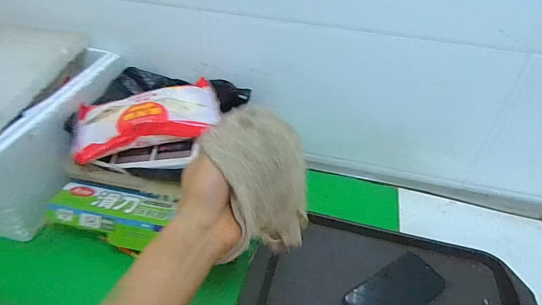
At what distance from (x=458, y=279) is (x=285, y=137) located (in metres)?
0.421

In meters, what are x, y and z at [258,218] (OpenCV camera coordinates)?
(-0.014, 0.074, 0.402)

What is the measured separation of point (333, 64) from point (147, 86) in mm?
409

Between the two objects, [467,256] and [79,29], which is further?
[79,29]

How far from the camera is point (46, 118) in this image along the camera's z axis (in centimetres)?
60.5

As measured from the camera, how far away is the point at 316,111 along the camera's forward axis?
83.0cm

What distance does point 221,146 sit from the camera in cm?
33.8

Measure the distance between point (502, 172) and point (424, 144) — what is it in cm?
16.2

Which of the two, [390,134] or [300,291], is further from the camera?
[390,134]

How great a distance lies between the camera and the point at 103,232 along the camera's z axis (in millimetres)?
599

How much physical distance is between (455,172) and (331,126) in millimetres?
286

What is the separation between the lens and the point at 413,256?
2.064ft

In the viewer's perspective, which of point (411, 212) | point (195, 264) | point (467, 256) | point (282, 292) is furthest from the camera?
point (411, 212)

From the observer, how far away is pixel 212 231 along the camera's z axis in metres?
0.331

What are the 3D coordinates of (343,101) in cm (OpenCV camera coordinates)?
(16.6, -11.7, 82.2)

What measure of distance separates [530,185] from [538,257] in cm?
15.6

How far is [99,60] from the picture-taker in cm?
74.5

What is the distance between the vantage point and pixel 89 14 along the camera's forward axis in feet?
2.513

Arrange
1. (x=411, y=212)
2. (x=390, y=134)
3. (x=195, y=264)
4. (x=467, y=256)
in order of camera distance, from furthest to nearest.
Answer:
1. (x=390, y=134)
2. (x=411, y=212)
3. (x=467, y=256)
4. (x=195, y=264)

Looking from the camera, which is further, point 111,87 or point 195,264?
point 111,87

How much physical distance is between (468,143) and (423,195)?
143mm

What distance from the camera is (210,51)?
759 mm

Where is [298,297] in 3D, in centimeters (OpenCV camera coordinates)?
(4.1, 21.6, 53.5)
